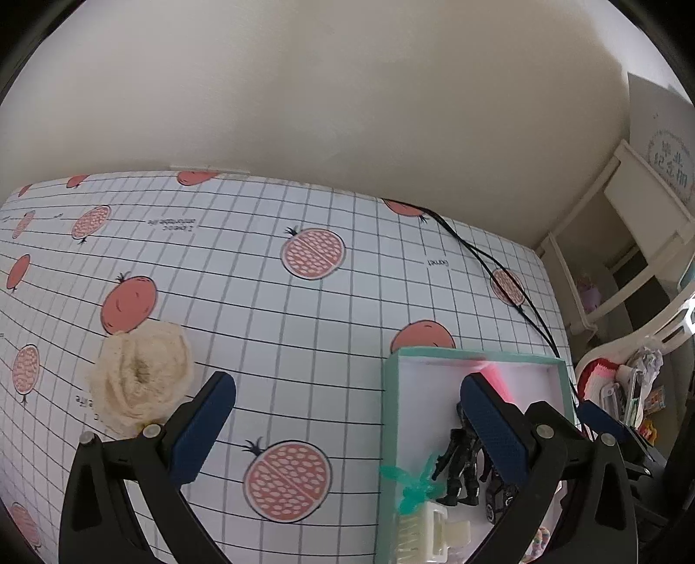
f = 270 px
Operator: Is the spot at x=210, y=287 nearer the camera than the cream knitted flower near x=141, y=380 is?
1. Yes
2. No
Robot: 2. No
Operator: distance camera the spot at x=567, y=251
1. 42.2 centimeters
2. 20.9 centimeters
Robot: 1. 42.2 centimeters
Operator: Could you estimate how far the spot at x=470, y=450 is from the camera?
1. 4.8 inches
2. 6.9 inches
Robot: 2. 6.9 inches
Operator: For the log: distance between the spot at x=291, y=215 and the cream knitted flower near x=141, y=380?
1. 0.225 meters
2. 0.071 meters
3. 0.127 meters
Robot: 1. 0.225 meters
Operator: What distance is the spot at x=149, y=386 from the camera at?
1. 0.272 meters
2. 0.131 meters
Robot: 2. 0.131 meters
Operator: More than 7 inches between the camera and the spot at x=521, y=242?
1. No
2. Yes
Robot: 2. Yes
